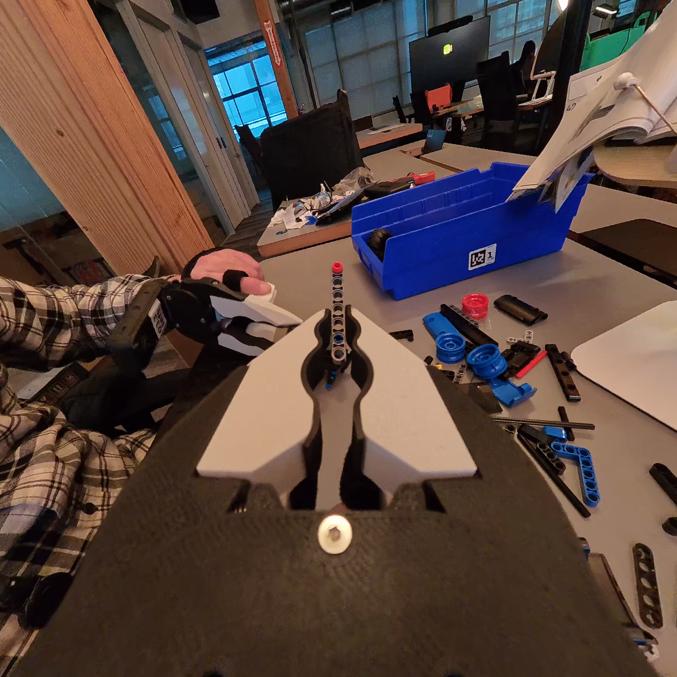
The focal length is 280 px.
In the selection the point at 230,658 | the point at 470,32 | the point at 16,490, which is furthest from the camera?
the point at 470,32

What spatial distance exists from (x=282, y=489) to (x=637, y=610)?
0.22 meters

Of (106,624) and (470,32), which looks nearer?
(106,624)

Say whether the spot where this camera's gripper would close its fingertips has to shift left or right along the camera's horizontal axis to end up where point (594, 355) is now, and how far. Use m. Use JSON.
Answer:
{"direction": "right", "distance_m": 0.245}

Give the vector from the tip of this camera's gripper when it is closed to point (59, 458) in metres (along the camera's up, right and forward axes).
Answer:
(-0.128, -0.265, 0.116)

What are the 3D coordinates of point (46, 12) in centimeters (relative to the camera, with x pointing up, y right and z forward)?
(48.8, -43.8, 42.5)

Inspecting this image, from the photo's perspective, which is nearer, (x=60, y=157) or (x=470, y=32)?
(x=60, y=157)

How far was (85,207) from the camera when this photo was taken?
22.22 inches

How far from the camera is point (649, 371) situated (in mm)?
247

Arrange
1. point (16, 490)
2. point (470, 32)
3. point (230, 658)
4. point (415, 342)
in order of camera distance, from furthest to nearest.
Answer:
point (470, 32) > point (415, 342) > point (16, 490) > point (230, 658)

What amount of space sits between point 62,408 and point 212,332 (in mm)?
399

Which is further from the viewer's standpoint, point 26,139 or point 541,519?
point 26,139

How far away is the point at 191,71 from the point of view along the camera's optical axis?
400.6 cm

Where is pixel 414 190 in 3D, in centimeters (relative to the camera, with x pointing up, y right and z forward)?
(27.6, 14.3, 53.0)

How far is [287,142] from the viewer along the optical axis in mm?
1008

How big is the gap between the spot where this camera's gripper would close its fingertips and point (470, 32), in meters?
7.14

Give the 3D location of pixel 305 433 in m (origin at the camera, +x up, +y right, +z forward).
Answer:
(-0.024, -0.008, 0.072)

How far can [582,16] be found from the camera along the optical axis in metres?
0.67

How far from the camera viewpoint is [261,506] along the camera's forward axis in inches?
2.22

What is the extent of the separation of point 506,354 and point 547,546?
279mm

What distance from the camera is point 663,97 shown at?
182 millimetres

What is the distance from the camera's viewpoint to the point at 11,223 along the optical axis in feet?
6.86

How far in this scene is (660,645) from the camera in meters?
0.14

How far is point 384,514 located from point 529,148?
2751 mm

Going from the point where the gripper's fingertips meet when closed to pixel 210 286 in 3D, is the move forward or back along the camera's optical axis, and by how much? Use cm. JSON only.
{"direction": "forward", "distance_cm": 14.6}

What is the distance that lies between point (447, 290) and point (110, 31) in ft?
15.98

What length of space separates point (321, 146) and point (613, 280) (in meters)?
0.96
